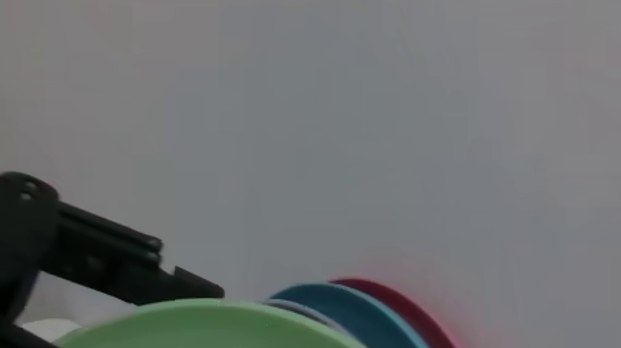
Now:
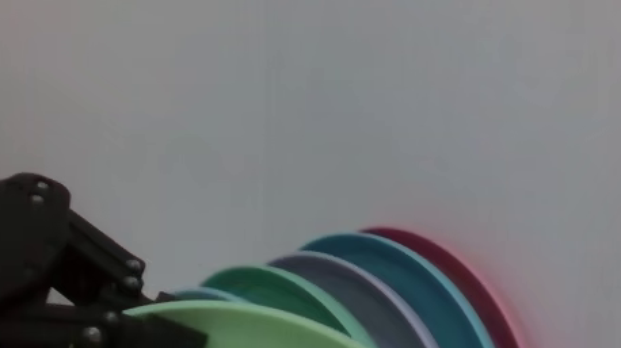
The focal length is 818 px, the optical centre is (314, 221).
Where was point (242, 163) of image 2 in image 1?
[225, 197]
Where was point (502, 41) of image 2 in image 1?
[492, 109]
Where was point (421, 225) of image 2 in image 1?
[398, 279]
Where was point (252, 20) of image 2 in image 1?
[248, 60]
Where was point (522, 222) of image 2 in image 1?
[498, 288]
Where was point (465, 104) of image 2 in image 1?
[451, 167]
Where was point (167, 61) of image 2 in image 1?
[159, 89]
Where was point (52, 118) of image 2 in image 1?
[37, 131]
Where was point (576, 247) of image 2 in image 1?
[549, 318]
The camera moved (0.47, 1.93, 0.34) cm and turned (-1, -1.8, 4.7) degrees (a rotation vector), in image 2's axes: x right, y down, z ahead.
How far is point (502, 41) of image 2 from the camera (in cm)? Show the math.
Same point in image 1: (492, 109)
Lens distortion: small
Without the rotation = (492, 109) rotated by (1, 1.8, -4.7) degrees = (509, 78)
Disparity in y = 78 - 41 = 37 px
Pixels from centre = 78 - 221 = -143 px
Depth = (focal length · move down - pixels from centre · move ahead) / disparity = (818 · 1.93 - (-143) · 0.34) / 37 = (1578.74 - (-48.62)) / 37 = 1627.36 / 37 = 44.0 cm
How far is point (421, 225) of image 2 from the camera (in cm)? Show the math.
Same point in image 1: (398, 279)
Lens distortion: small
Without the rotation = (398, 279) rotated by (1, 1.8, -4.7) degrees = (428, 257)
Disparity in y = 257 - 225 = 32 px
Pixels from centre = 257 - 221 = 36 px
Depth = (focal length · move down - pixels from centre · move ahead) / disparity = (818 · 1.93 - 36 · 0.34) / 32 = (1578.74 - 12.24) / 32 = 1566.5 / 32 = 49.0 cm
